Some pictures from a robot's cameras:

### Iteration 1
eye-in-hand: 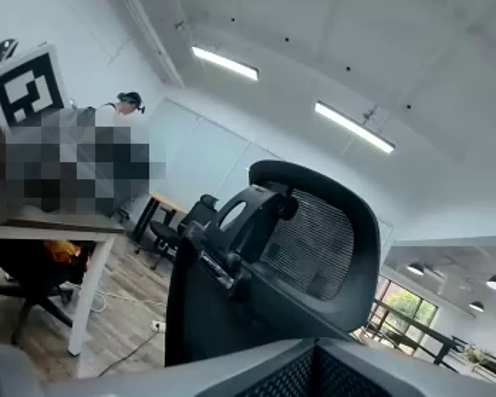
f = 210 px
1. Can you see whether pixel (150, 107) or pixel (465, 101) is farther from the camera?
pixel (150, 107)
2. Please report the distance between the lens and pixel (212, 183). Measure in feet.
12.9 ft
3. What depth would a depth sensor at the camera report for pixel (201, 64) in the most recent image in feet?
13.9 ft

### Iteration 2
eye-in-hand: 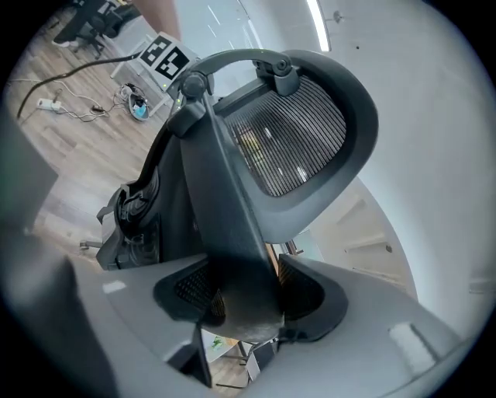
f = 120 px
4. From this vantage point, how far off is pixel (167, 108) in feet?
5.9 ft
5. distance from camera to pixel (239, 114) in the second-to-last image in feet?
13.8 ft
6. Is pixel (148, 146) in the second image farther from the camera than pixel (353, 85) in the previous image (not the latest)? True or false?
false
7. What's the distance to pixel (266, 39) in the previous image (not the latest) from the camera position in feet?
10.3 ft
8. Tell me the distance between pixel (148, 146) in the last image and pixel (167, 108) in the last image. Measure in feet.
4.7 ft
